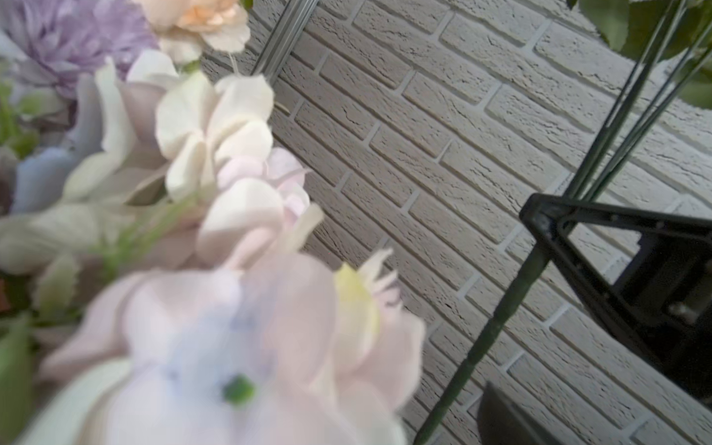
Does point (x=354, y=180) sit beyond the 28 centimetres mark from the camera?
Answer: yes
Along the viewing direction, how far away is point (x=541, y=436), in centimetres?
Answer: 7.9 centimetres
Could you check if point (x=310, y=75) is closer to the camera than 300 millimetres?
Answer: no
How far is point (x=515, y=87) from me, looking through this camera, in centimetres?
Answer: 52.9 centimetres
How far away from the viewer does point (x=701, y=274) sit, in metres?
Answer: 0.164 metres
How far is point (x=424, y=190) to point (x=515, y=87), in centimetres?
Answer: 19.3 centimetres
